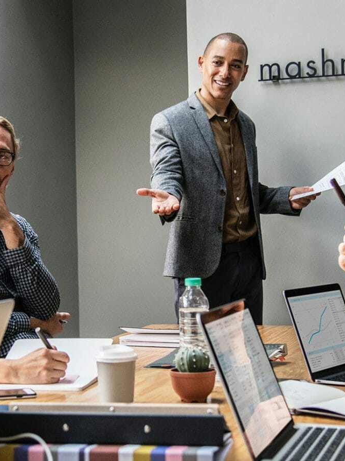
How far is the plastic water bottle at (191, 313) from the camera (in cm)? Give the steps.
Endpoints: (193, 277), (193, 348)
Real size ≈ 17.3 cm
Size in the image = 348 - 277 = 71 px
Focal length ≈ 780 px
Depth = focal length * real size / size in the image = 780 * 17.3 / 71 = 190.1 cm
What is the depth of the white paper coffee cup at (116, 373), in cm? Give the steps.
Endpoints: (116, 344), (116, 403)
Real size ≈ 10.4 cm
Size in the image = 403 - 344 = 59 px
Depth = focal length * real size / size in the image = 780 * 10.4 / 59 = 137.5 cm
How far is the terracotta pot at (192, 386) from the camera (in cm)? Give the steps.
Endpoints: (171, 384), (215, 384)
Real size ≈ 7.9 cm
Size in the image = 215 - 171 = 44 px
Depth = focal length * real size / size in the image = 780 * 7.9 / 44 = 140.0 cm
